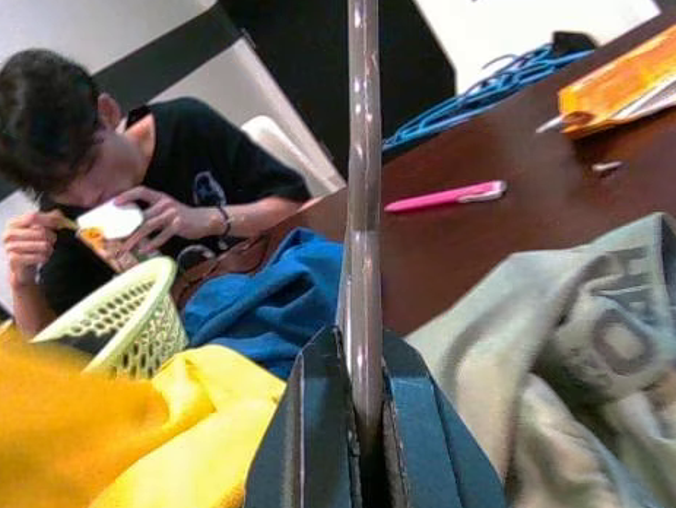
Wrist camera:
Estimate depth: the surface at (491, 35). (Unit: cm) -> approx. 91.1 cm
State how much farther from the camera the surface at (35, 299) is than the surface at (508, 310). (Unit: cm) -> approx. 69.7 cm
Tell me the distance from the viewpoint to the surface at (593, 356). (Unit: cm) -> approx. 19.1 cm
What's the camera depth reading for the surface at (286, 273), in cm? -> approx. 35.2 cm
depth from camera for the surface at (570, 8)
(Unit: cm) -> approx. 83.6 cm
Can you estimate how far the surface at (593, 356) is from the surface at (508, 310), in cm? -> approx. 3.0 cm
